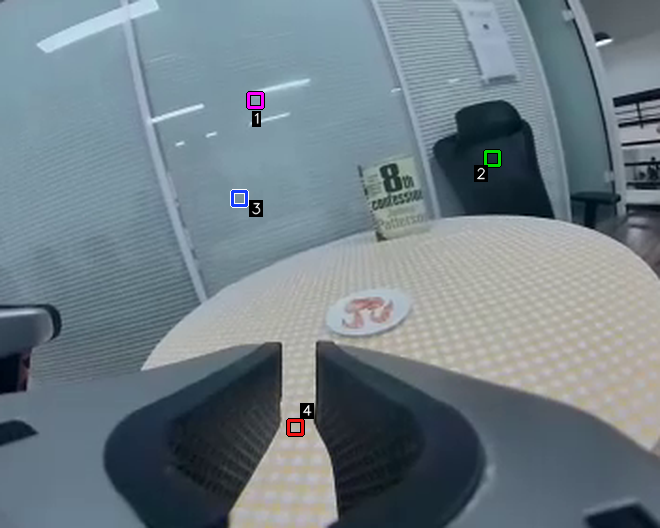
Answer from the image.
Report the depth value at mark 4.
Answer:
Roughly 321 mm
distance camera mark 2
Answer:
Roughly 1156 mm
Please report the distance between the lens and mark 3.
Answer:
Roughly 1045 mm
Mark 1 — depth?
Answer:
Roughly 965 mm
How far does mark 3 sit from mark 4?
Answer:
Roughly 905 mm
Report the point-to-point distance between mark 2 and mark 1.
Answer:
Roughly 1070 mm
